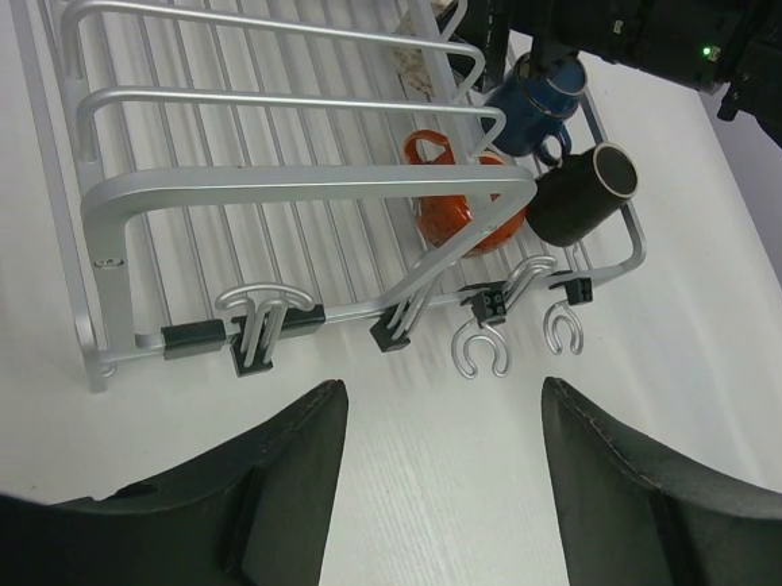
Would cropping away the right half of the photo leave the part of the dish rack near x=214, y=255 in it?
Yes.
In image coordinates where y increases downward, which object has the bigger y value: the brown cup near x=442, y=215 or the dark blue mug near x=535, y=104?
The brown cup.
Which direction, left or right, would a camera pan that heads away from the dark blue mug near x=535, y=104?
Left.
A card covers exactly one half of the image, right or left. Which half must it be if the part of the dish rack near x=214, y=255 is showing?
Right.
